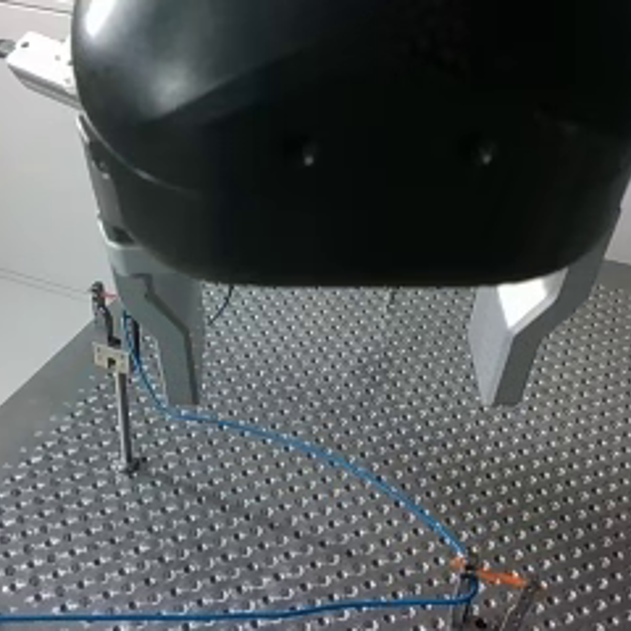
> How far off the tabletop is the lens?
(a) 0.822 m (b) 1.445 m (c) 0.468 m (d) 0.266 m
(c)
